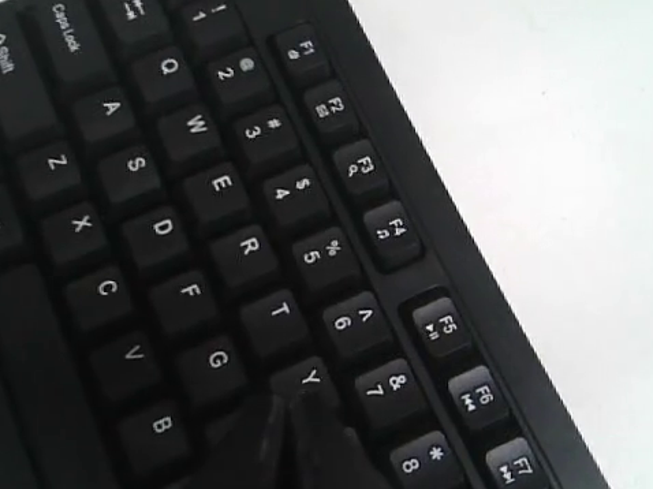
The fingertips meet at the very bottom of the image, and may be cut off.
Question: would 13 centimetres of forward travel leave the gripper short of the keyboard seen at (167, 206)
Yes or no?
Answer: No.

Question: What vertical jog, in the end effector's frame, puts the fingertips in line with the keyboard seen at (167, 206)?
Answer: 3.2 centimetres up.

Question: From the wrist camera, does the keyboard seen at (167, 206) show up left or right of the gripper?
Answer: Left.

